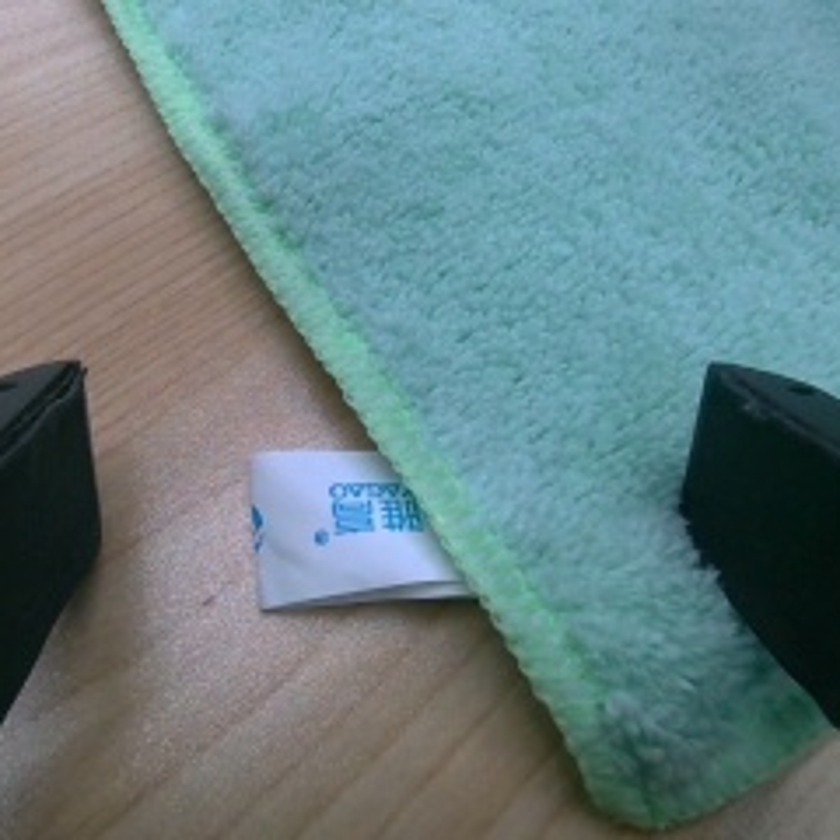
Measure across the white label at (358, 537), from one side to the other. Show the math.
True span ≈ 1.8 cm
Edge pixels: (352, 452), (363, 599)
Span in the image = √((363 − 352)² + (599 − 452)²) = 147 px
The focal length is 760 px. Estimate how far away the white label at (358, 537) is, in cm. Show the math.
Distance = focal length × true span ÷ span in the image = 760 × 1.8 ÷ 147 = 9.3 cm
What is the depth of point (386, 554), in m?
0.091
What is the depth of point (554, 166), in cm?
11.9
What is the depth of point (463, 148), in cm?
11.9
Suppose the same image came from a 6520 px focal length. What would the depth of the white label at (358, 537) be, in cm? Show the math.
Distance = focal length × true span ÷ span in the image = 6520 × 1.8 ÷ 147 = 79.8 cm
